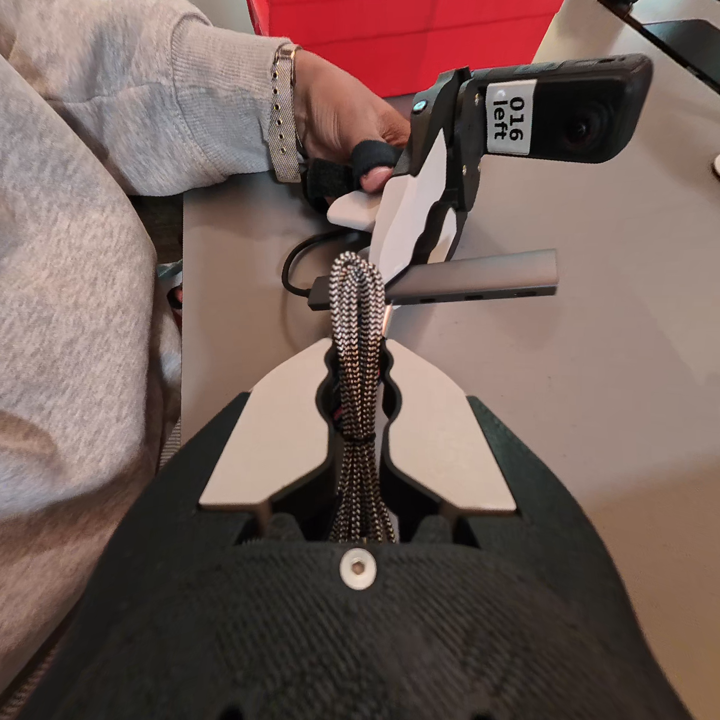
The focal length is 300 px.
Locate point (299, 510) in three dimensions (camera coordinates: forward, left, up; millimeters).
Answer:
(71, 14, -35)

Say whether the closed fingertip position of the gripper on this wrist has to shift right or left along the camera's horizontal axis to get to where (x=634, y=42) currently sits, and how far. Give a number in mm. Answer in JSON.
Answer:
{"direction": "right", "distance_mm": 354}

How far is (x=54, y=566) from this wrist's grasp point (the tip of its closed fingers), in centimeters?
21.0

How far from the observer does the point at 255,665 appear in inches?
1.59

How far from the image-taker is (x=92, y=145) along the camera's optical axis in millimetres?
221

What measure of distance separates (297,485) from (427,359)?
0.148 meters

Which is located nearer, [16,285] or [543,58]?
[16,285]

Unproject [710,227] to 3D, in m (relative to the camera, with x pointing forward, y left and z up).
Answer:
(0.253, -0.293, 0.111)

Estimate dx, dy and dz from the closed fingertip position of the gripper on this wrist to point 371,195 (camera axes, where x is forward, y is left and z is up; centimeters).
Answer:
(2.6, -0.7, 8.6)

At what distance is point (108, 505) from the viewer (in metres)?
0.190

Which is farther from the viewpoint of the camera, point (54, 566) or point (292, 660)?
point (54, 566)

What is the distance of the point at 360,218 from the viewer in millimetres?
162

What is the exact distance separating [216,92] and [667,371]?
1.172 ft

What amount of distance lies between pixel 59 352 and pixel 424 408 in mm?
201

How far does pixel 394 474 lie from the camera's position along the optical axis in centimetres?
7.2

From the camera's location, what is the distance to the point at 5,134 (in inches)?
6.11

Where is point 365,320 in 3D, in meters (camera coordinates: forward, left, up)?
(0.127, -0.002, 0.017)

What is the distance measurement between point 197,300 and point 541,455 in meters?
0.246

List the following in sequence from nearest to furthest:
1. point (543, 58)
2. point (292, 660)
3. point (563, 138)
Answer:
point (292, 660) < point (563, 138) < point (543, 58)

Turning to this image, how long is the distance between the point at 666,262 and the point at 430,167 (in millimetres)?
220

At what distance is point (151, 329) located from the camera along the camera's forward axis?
0.229 m

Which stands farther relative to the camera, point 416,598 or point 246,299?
point 246,299

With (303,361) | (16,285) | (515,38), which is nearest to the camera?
(303,361)

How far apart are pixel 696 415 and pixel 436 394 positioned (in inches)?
8.03

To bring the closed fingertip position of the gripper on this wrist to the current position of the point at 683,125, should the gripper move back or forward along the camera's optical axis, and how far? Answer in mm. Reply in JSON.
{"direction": "forward", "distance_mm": 169}

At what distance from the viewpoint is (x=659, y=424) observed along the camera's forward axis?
0.183 meters

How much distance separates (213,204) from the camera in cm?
25.8
